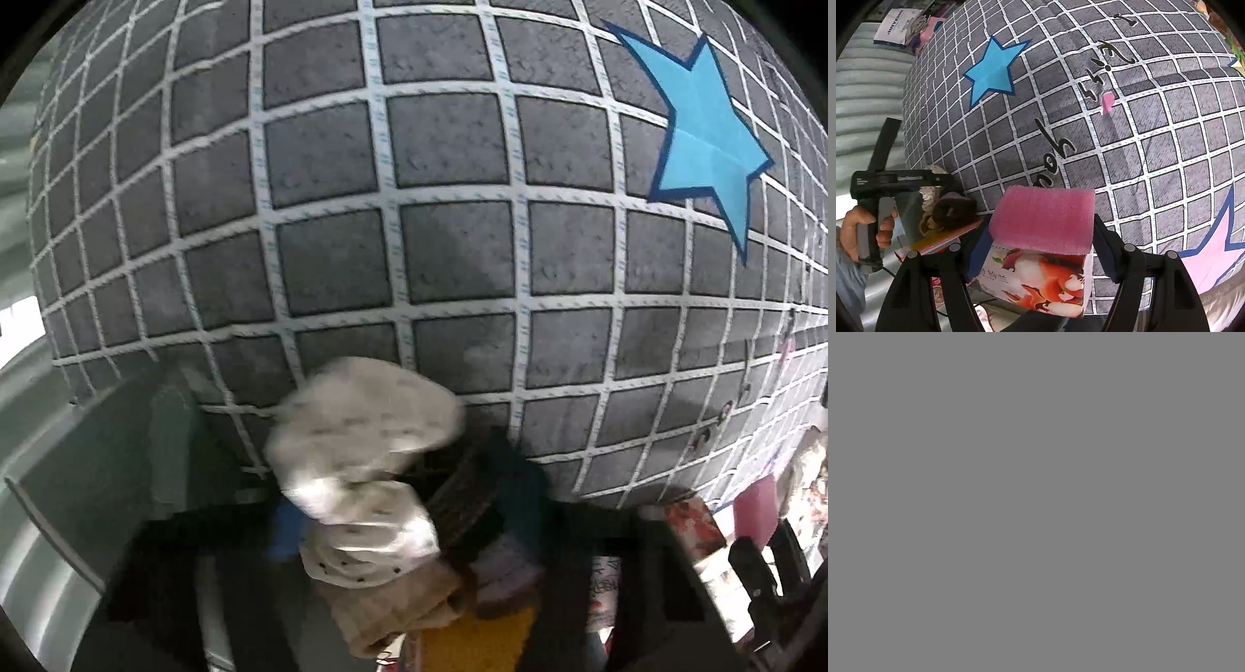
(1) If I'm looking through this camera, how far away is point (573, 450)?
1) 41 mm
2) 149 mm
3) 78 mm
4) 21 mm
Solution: 2
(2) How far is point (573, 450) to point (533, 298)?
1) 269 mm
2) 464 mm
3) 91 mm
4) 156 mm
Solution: 3
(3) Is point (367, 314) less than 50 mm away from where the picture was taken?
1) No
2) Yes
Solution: 1
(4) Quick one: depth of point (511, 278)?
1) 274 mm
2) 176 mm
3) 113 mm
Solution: 3
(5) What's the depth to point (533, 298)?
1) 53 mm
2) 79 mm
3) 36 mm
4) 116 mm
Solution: 4
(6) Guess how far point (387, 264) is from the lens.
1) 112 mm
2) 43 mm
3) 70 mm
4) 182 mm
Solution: 1
